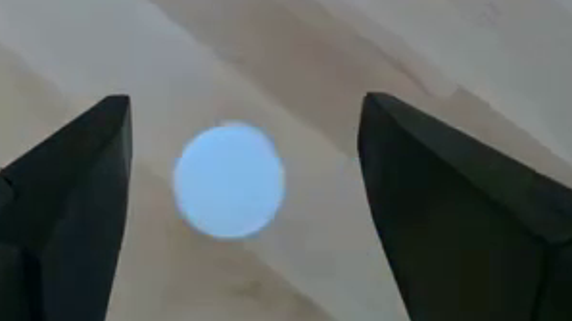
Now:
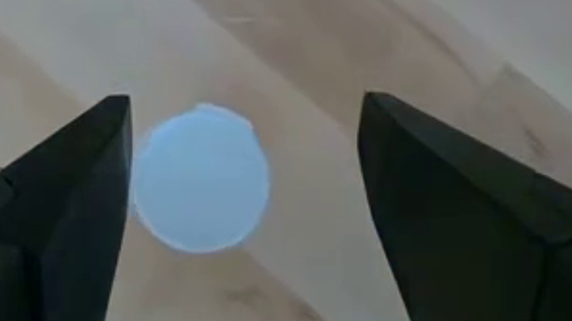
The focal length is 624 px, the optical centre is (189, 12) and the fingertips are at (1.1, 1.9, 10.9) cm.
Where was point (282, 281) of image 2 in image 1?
[285, 277]
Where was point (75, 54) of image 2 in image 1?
[92, 79]
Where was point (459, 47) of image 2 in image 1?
[418, 70]
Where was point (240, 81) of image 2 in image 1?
[233, 101]
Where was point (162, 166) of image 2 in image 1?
[194, 179]
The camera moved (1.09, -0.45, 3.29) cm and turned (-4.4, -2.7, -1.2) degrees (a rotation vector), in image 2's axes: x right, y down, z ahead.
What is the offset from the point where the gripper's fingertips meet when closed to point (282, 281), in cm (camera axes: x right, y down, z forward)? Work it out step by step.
Same point in image 1: (285, 277)
Lens distortion: small
Without the rotation = (285, 277) rotated by (4.4, 2.7, 1.2) degrees = (307, 226)
Parallax in y = 226 - 281 = -55 px
Pixels from centre = 226 - 12 = 214 px
Depth = (focal length × move down - pixels from centre × move ahead) / parallax = (624 × (-0.45) - 214 × 3.29) / (-55) = (-280.8 - 704.06) / (-55) = -984.86 / (-55) = 17.9 cm
Right of the camera = (x - centre x) × depth / focal length = (282 - 189) × 17.9 / 624 = 2.7 cm
Down from the camera = (y - centre y) × depth / focal length = (281 - 12) × 17.9 / 624 = 7.7 cm
Offset = (right, down, depth) - fingertips = (2.7, 7.7, 17.9) - (1.1, 1.9, 10.9) = (1.6, 5.8, 7.0) cm
If I closed now, would that point be between the fingertips? no
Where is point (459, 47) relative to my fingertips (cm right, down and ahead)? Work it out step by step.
Same point in image 1: (418, 70)
Lens distortion: small
Without the rotation = (418, 70) rotated by (4.4, 2.7, 1.2) degrees = (450, 28)
Parallax in y = 28 - 47 = -19 px
Pixels from centre = 28 - 12 = 16 px
Depth = (focal length × move down - pixels from centre × move ahead) / parallax = (624 × (-0.45) - 16 × 3.29) / (-19) = (-280.8 - 52.64) / (-19) = -333.44 / (-19) = 17.5 cm
Right of the camera = (x - centre x) × depth / focal length = (459 - 189) × 17.5 / 624 = 7.6 cm
Down from the camera = (y - centre y) × depth / focal length = (47 - 12) × 17.5 / 624 = 1.0 cm
Offset = (right, down, depth) - fingertips = (7.6, 1.0, 17.5) - (1.1, 1.9, 10.9) = (6.5, -0.9, 6.6) cm
If I closed now, would that point be between the fingertips? no
